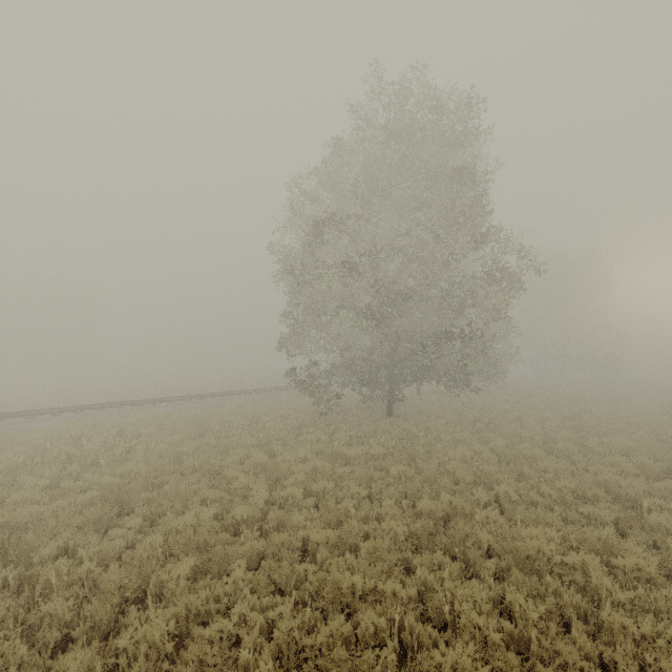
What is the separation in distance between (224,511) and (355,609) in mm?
4282

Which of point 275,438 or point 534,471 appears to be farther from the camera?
point 275,438

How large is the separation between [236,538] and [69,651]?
3.03 metres

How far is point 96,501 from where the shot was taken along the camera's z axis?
8.56 metres

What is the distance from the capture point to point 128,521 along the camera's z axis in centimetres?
807

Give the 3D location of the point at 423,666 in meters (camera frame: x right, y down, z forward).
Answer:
(1.00, 3.75, 3.82)

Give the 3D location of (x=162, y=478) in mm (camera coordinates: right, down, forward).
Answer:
(-5350, 4380, 10344)

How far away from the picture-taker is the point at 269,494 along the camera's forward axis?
9570mm

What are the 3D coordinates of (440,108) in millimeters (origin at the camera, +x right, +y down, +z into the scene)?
(4428, -9636, 14242)

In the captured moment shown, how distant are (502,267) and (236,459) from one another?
16.0 metres

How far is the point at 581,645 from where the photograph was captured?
458cm

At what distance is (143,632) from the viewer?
4340mm

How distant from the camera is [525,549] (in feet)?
20.8

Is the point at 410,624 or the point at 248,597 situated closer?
the point at 410,624

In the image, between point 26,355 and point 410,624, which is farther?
point 26,355

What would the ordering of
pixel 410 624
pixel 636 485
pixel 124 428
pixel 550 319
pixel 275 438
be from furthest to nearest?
pixel 550 319 > pixel 124 428 > pixel 275 438 > pixel 636 485 > pixel 410 624

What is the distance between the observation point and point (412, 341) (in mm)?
21219

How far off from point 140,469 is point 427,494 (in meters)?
8.98

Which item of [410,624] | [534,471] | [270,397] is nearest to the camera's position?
[410,624]

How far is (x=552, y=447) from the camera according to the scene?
13.2 metres

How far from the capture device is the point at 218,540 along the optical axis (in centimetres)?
684
